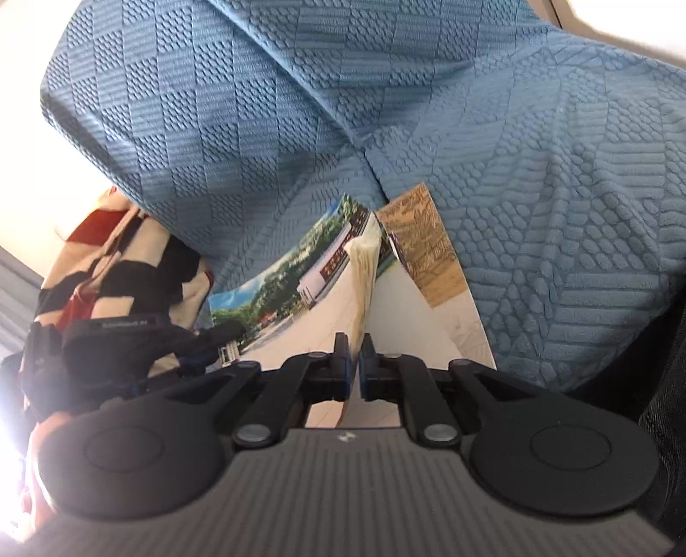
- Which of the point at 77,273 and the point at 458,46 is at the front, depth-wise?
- The point at 458,46 sits closer.
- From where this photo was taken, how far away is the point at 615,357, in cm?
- About 14.2 cm.
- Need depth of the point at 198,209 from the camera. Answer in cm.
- 49.2 cm.
